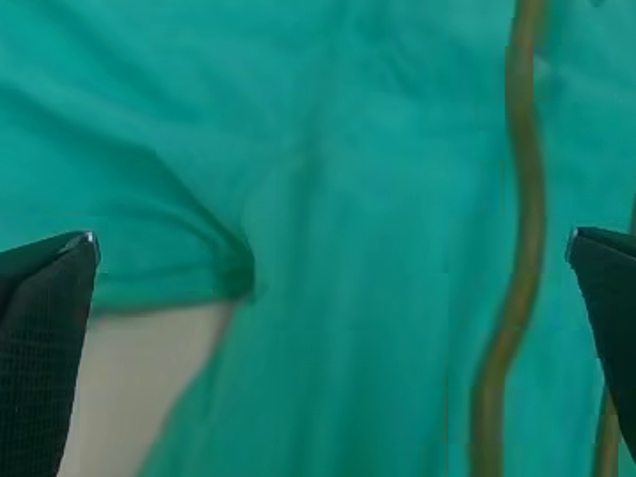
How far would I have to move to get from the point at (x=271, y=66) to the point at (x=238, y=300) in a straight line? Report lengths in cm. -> 8.1 cm
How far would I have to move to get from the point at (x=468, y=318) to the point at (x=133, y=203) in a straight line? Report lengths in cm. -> 9.8 cm
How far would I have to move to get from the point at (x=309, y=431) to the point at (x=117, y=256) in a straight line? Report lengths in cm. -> 6.9 cm
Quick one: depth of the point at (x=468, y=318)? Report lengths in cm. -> 19.0 cm
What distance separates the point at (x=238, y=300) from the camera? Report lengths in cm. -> 19.7 cm
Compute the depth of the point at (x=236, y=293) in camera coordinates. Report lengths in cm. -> 19.7 cm
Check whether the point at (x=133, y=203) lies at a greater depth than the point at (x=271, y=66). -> No
